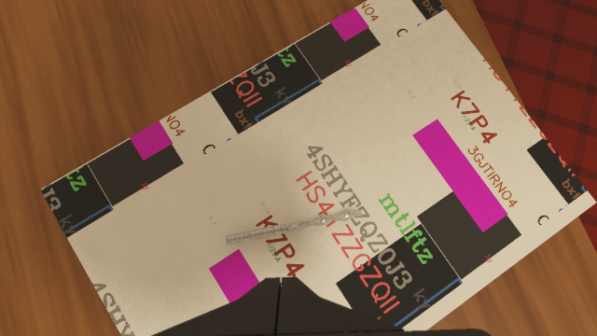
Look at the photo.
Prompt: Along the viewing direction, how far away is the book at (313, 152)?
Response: around 20.2 centimetres

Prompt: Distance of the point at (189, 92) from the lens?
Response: around 21.6 centimetres

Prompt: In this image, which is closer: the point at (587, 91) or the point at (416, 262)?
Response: the point at (416, 262)

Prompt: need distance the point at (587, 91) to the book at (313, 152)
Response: around 15.5 centimetres

